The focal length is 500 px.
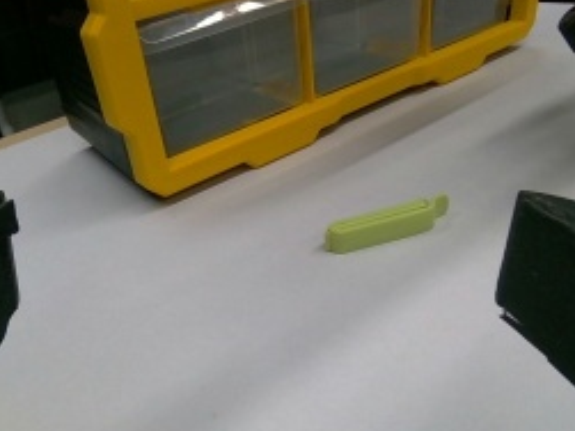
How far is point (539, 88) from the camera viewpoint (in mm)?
408

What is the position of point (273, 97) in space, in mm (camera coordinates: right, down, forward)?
(-10, -80, 338)

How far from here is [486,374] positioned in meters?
0.188

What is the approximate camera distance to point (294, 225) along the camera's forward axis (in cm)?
27.5

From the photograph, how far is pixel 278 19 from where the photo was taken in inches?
12.47

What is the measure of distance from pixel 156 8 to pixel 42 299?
0.162 meters

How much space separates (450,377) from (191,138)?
0.199 meters

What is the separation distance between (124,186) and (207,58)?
0.337 feet

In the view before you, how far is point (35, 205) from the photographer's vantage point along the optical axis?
1.041ft

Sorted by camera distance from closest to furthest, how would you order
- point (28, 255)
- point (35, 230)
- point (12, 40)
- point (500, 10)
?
point (28, 255) < point (35, 230) < point (500, 10) < point (12, 40)

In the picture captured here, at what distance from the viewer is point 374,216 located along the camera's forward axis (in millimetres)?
254

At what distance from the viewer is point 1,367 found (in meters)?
0.200

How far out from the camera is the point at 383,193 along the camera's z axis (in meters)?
0.296

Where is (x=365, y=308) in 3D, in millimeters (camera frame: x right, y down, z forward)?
(32, 40, 220)

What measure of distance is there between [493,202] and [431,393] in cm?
13.3

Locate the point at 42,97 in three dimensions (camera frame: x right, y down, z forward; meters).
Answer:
(-0.799, -0.386, 1.527)

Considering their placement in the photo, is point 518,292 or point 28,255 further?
point 28,255

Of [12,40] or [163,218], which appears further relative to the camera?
[12,40]

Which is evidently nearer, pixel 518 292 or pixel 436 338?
pixel 518 292

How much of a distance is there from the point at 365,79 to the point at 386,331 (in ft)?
0.764

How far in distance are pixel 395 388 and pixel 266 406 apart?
46 mm

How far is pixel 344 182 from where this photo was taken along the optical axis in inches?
12.24

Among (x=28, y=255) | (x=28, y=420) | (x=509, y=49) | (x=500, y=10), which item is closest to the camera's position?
(x=28, y=420)
